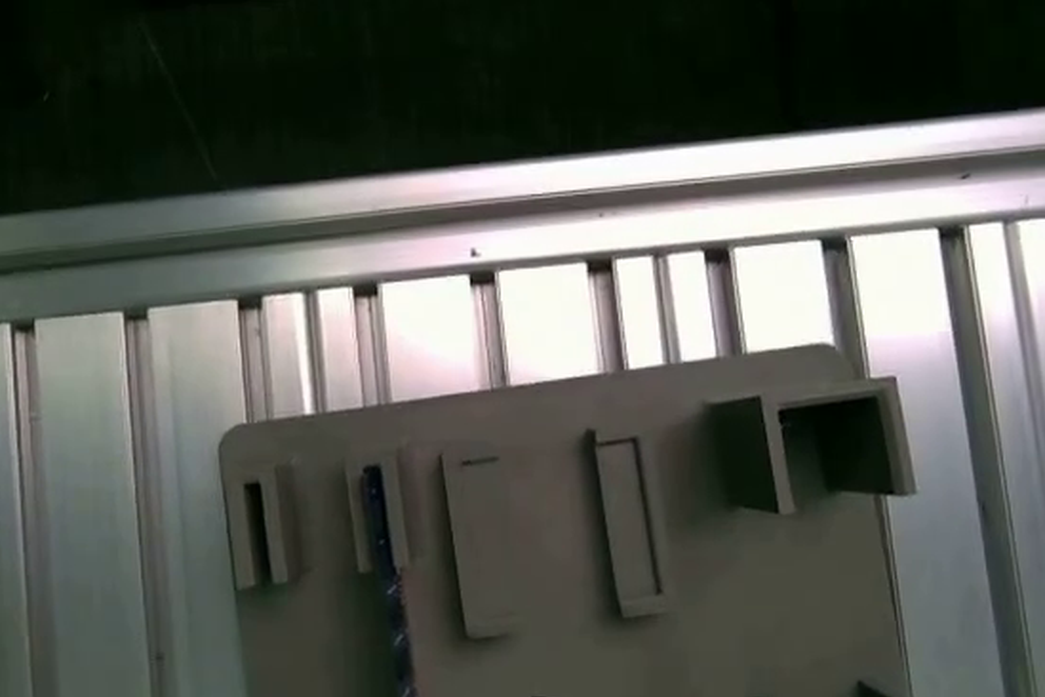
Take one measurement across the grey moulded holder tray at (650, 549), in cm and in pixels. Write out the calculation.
Actual span: about 21.1 cm
Opposite edges: (250, 681), (893, 596)
Span in the image = sqrt((893 - 250)^2 + (681 - 596)^2) = 649 px
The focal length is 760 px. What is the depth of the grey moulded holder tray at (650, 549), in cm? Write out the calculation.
Distance = focal length * actual span / span in the image = 760 * 21.1 / 649 = 24.7 cm
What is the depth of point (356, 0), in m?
1.049
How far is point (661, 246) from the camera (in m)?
0.254
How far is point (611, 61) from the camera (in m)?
1.039
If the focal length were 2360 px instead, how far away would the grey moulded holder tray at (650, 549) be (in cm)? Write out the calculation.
Distance = focal length * actual span / span in the image = 2360 * 21.1 / 649 = 76.7 cm
